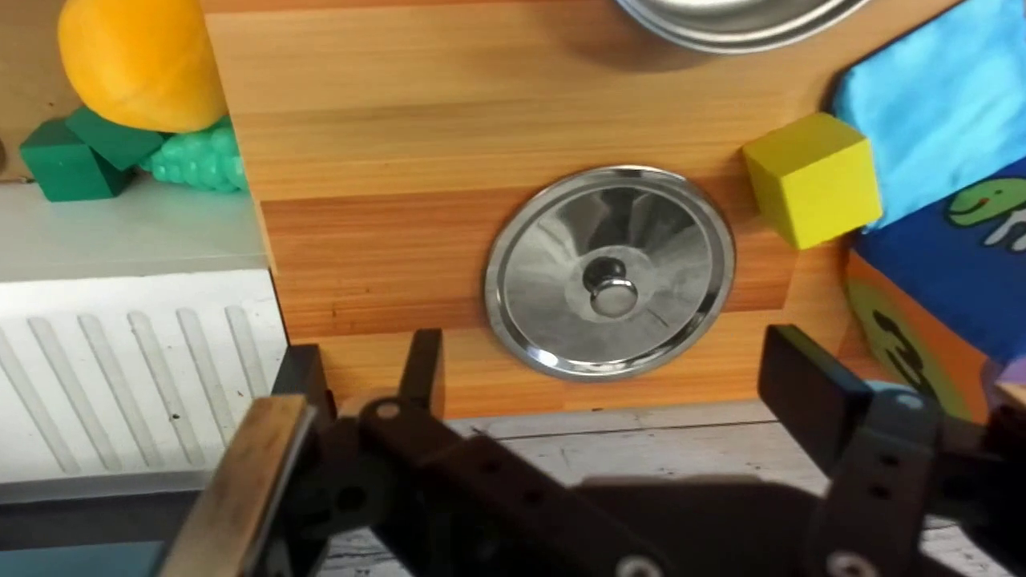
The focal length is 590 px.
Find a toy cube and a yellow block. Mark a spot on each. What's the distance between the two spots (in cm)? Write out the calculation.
Toy cube: pixel (955, 272), depth ≈ 17.9 cm
Yellow block: pixel (813, 180), depth ≈ 18.0 cm
Difference across the image ≈ 5.1 cm
Depth difference = 18.0 - 17.9 = 0.1 cm
Straight-line distance = sqrt(difference across the image^2 + depth difference^2) = sqrt(5.1^2 + 0.1^2) = 5.1 cm
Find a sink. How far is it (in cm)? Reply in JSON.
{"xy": [129, 232], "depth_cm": 23.9}
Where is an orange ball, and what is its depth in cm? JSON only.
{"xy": [139, 65], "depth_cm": 20.4}
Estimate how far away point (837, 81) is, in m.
0.191
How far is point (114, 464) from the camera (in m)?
0.257
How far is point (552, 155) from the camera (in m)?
0.197
